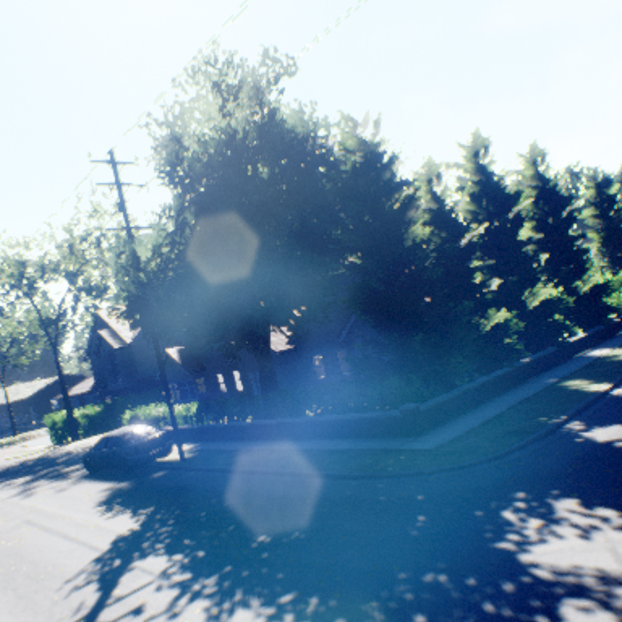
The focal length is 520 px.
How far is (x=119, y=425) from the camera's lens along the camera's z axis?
4137cm

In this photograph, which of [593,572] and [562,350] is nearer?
[593,572]

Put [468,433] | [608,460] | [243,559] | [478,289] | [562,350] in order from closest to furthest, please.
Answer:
[243,559] < [608,460] < [468,433] < [478,289] < [562,350]

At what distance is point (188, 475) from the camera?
54.6 feet

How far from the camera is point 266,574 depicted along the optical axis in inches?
314

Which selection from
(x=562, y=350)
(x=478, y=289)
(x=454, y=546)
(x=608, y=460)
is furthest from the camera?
(x=562, y=350)

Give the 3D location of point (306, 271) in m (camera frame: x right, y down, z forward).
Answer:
(-0.27, -1.43, 19.98)

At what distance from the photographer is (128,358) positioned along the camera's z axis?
46603 millimetres

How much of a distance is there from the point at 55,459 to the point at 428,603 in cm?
2776

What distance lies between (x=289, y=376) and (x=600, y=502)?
959 inches

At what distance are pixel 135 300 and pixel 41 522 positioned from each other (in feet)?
32.8

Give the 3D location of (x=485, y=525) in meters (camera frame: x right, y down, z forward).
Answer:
(2.71, 3.44, 8.39)

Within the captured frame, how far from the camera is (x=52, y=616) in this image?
7.78 m

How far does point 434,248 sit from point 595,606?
1629 cm

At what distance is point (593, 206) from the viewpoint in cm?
6935

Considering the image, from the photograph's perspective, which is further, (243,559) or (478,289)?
(478,289)

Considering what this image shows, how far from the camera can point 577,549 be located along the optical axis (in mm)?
7126

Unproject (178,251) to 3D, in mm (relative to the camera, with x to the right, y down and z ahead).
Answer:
(-4747, -2040, 18100)

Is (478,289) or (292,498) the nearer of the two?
(292,498)

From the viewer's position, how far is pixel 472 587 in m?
6.61

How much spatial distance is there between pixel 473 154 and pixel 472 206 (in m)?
2.26

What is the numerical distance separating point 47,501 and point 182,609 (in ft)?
40.9

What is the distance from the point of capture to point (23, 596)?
8.75 meters
